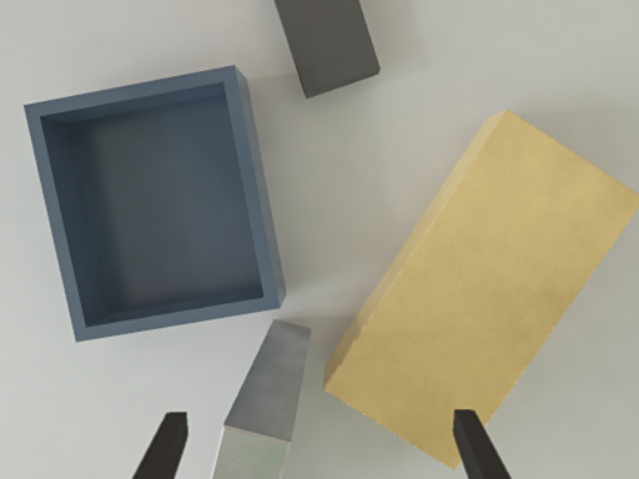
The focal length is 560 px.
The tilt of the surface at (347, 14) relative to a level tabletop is 0 degrees.
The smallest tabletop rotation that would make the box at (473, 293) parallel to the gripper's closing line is 57 degrees.
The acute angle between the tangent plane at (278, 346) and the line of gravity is 0 degrees.
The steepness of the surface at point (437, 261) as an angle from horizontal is 0 degrees.
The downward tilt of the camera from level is 84 degrees.
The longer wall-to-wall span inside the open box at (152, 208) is 4 inches.
